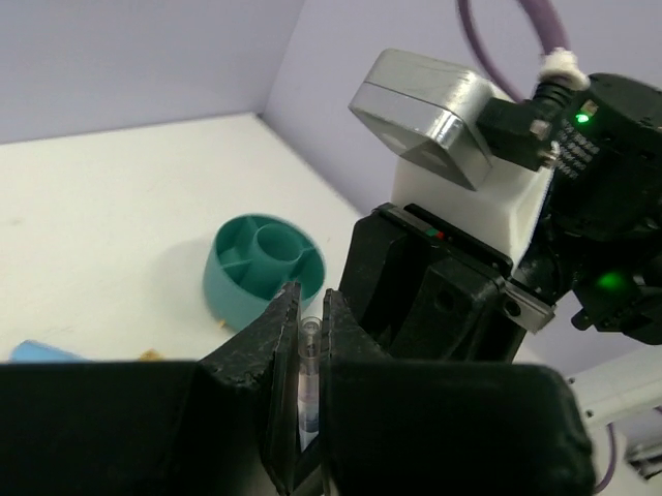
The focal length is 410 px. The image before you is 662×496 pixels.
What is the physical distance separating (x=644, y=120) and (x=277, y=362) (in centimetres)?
16.3

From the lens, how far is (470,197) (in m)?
0.14

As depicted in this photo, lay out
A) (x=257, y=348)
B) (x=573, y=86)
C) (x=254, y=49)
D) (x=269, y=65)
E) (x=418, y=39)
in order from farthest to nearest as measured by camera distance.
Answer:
(x=269, y=65), (x=254, y=49), (x=418, y=39), (x=573, y=86), (x=257, y=348)

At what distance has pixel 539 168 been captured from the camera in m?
0.12

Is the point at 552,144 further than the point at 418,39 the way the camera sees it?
No

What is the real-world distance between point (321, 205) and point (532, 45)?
0.43 m

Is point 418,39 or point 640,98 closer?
point 640,98

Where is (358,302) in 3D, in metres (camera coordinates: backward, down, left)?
(-0.163, 0.020, -0.011)

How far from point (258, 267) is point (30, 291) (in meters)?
0.25

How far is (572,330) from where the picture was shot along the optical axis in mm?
702

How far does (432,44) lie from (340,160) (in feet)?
0.93

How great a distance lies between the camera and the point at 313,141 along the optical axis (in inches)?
34.95

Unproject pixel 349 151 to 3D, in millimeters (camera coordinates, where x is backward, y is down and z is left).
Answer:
(-841, -208, -37)

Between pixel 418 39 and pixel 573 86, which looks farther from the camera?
pixel 418 39

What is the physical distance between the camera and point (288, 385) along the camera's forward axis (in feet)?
0.27

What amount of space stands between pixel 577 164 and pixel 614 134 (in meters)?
0.02

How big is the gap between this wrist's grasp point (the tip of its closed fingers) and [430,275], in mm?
42

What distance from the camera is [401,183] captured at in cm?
16.8

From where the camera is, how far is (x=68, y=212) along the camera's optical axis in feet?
1.76

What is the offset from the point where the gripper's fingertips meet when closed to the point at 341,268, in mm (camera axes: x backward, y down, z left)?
(-547, 11, -24)

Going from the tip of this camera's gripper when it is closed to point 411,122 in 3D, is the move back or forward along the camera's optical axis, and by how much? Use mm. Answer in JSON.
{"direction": "back", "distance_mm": 32}

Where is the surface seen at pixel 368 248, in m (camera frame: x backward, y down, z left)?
(-0.158, -0.001, -0.015)

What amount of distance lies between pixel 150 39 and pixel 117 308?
0.42m

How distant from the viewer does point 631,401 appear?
1.302 ft

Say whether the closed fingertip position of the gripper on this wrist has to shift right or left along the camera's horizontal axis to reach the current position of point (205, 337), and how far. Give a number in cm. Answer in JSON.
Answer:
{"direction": "left", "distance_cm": 15.0}

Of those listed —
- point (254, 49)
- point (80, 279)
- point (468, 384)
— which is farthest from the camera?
point (254, 49)

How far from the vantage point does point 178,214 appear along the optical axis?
0.62 meters
